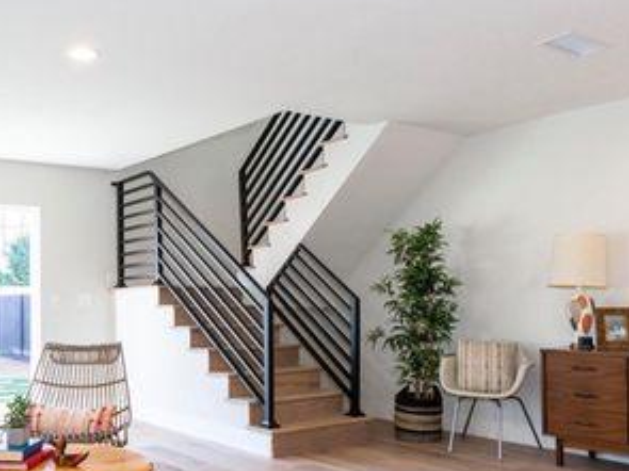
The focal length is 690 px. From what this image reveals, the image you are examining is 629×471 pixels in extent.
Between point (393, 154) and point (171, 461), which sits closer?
point (171, 461)

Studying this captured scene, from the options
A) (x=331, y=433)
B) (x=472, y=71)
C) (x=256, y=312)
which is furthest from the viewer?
(x=256, y=312)

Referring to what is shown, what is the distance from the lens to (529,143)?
577 cm

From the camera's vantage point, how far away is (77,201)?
6.88 metres

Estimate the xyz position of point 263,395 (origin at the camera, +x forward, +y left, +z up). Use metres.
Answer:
(5.28, 0.40, -1.24)

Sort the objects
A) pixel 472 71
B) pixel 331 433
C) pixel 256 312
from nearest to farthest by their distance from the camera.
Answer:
pixel 472 71 → pixel 331 433 → pixel 256 312

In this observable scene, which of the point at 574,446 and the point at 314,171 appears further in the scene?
the point at 314,171

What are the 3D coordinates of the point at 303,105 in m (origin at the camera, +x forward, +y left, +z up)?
(4.99, 0.10, 0.89)

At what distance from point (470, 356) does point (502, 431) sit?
0.68m

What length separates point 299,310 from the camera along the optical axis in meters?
6.67

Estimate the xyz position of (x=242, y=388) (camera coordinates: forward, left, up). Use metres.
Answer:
(5.52, 0.59, -1.25)

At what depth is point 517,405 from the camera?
5.66 meters

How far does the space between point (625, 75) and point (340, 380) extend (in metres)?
3.22

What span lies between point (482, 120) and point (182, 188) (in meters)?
3.37

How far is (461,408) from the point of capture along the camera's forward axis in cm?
596

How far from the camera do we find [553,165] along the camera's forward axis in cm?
563

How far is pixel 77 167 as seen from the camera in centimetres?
687

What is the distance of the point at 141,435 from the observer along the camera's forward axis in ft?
18.0

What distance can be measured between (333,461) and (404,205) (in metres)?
2.51

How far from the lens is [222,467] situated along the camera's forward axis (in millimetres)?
4569

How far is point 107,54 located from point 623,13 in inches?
99.7

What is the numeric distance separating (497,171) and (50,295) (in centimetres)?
423
